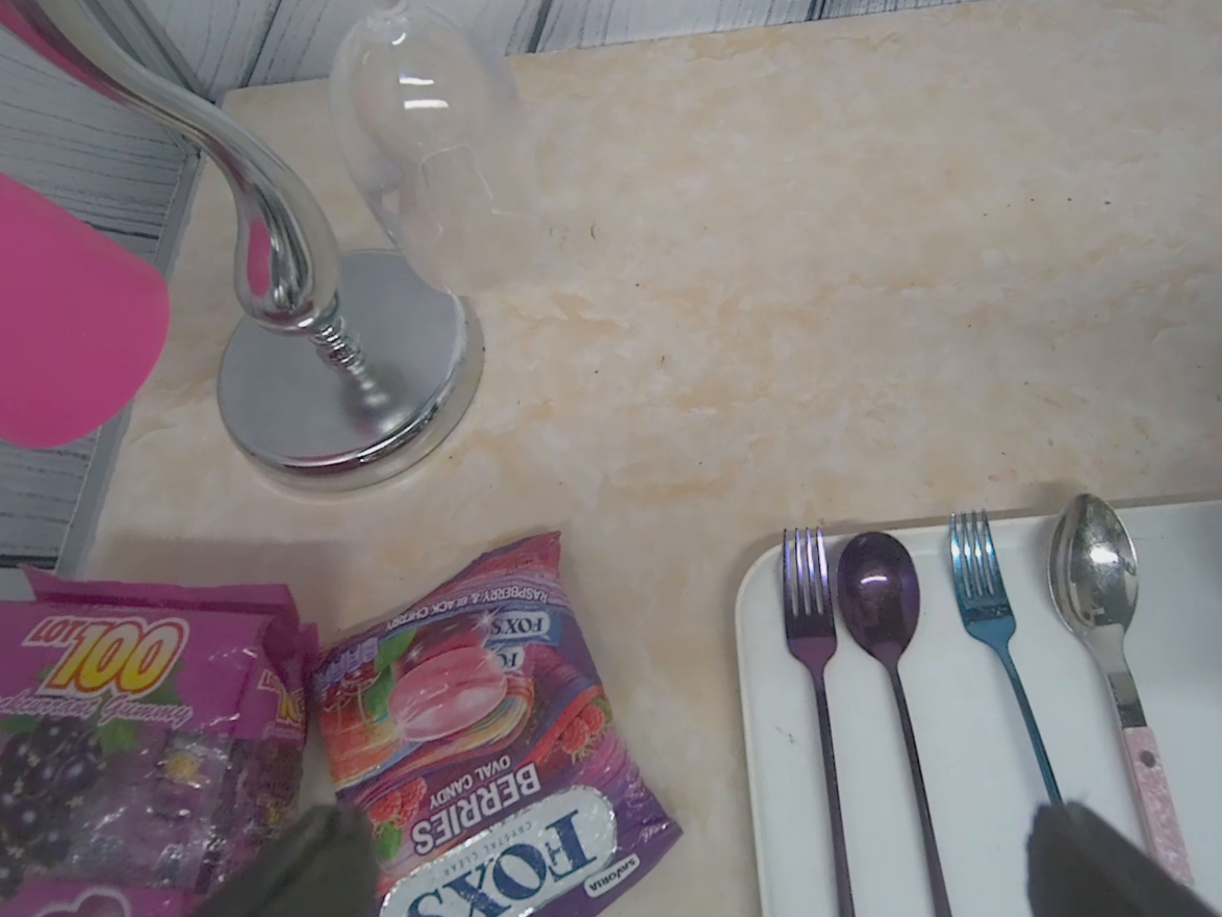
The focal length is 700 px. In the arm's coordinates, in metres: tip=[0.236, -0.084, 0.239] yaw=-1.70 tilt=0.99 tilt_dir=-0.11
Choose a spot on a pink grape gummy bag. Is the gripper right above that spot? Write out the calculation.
Pink grape gummy bag: pixel (85, 741)
Spot straight below the gripper: (687, 840)
Error right in the picture ≈ -0.229 m
Error up in the picture ≈ 0.030 m
Picture right, in the arm's axes = (cos(yaw), sin(yaw)) = (cos(-1.70), sin(-1.70)) = (-0.129, -0.992)
Picture up, in the arm's axes = (-sin(yaw), cos(yaw)) = (0.992, -0.129)
Move = error right * picture right + error up * picture up = -0.229 * (-0.129, -0.992) + 0.030 * (0.992, -0.129) = (0.059, 0.223) m
New position = tip + move = (0.236, -0.084) + (0.059, 0.223) = (0.295, 0.139) m
Length of the move = sqrt(0.059^2 + 0.223^2) = 0.231 m
Lined up (within 0.02 m)? 0.231 >= 0.02, so no
